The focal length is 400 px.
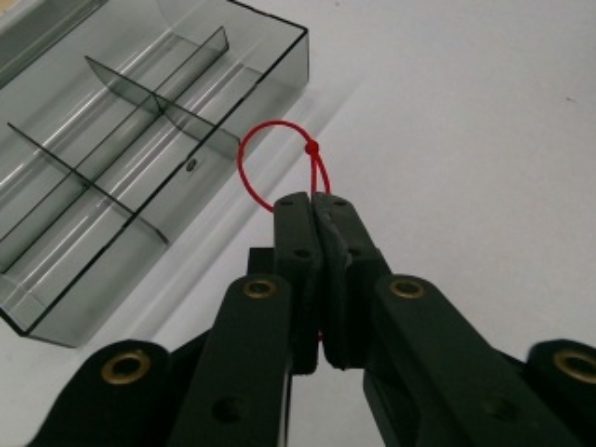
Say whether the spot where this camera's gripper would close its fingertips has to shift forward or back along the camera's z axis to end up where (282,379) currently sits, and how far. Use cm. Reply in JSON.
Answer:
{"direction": "back", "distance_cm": 5.8}

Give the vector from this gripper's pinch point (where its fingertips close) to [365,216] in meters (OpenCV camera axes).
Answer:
(0.028, -0.010, 0.089)

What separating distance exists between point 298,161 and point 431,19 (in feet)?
0.44

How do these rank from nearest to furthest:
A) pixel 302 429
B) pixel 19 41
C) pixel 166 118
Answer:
1. pixel 302 429
2. pixel 166 118
3. pixel 19 41

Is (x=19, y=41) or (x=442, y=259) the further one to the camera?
(x=19, y=41)

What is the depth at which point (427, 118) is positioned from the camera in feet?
0.74

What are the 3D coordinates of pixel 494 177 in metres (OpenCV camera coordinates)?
(0.098, -0.023, 0.206)

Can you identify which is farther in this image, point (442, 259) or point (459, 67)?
point (459, 67)

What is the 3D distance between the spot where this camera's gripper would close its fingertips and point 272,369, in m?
0.06

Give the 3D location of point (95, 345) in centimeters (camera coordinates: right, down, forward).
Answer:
(-9.3, 5.6, 18.1)

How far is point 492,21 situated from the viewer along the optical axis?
254mm

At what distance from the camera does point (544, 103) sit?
0.22m

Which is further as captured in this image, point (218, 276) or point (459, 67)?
point (459, 67)

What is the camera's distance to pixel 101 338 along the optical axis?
0.598 ft

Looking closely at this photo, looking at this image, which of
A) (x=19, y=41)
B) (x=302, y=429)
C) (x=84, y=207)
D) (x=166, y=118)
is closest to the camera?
(x=302, y=429)

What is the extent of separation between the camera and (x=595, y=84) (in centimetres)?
22.7

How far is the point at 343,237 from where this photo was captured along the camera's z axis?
93 mm

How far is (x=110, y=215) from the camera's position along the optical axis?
0.680 feet

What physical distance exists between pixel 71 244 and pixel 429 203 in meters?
0.18

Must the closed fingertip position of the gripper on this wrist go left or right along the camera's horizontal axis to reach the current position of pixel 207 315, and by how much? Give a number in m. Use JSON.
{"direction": "left", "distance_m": 0.047}

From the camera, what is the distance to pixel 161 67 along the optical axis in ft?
0.84

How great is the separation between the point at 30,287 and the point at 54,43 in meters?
0.13

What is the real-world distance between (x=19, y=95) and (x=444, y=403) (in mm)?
258

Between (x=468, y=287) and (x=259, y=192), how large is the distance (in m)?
0.11

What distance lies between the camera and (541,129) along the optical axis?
0.710 ft

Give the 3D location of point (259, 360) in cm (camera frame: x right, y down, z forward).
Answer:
(-0.6, 2.0, 5.8)

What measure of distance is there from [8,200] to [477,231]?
0.817 feet
